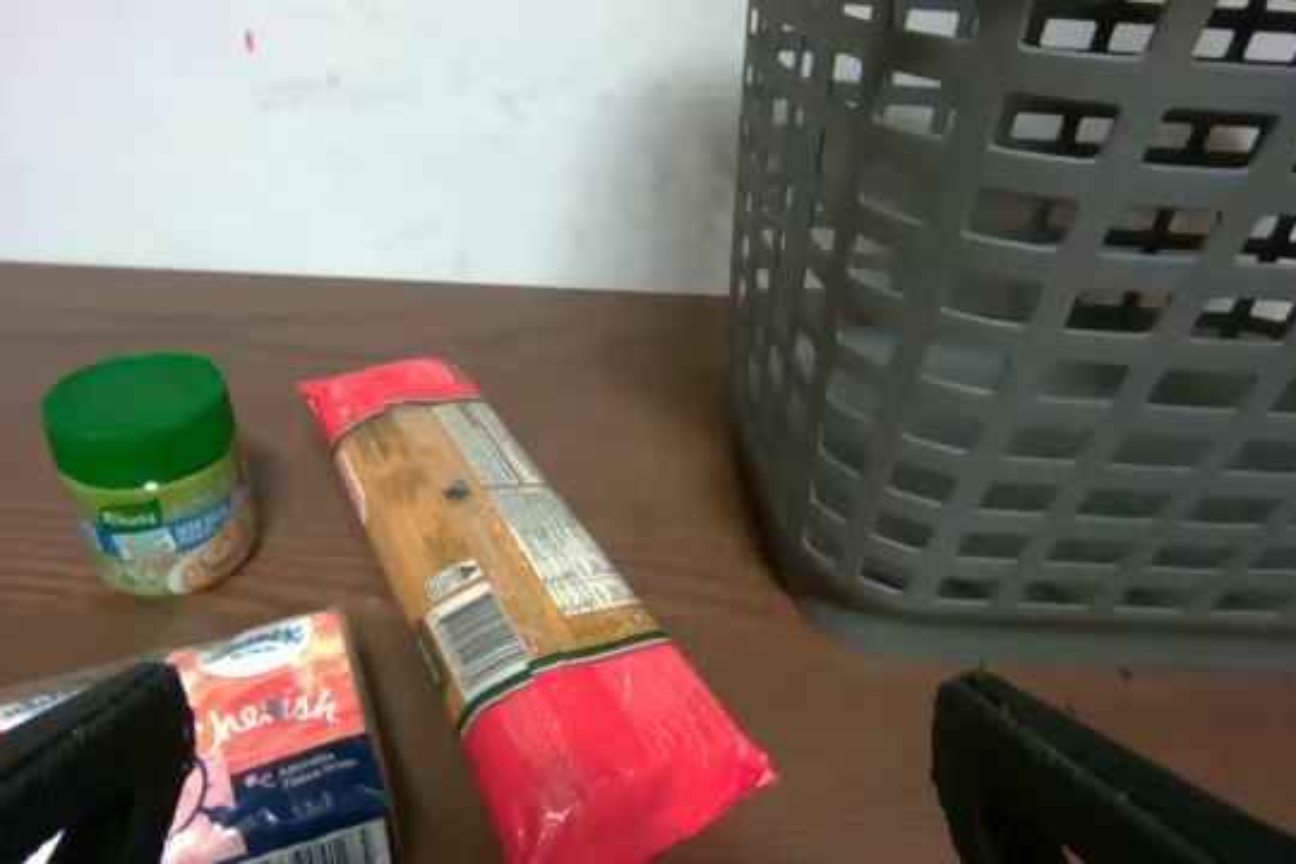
Query: which direction does the long multicoloured tissue pack seen at 286,795 need to be dragged to reach the red pasta packet seen at 613,754, right or left? Format: JSON
Result: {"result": "right"}
Query: In terms of the image's left and right, which way does the jar seen at 138,409 go to reach the red pasta packet seen at 613,754? Format: JSON
Result: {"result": "right"}
Query: The jar seen at 138,409 remains still. In the picture, must the long multicoloured tissue pack seen at 286,795 travel down or up to get to it? Format: JSON
Result: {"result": "up"}
Query: To get the jar seen at 138,409 onto the red pasta packet seen at 613,754, is the required image direction down or up? Format: JSON
Result: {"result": "down"}
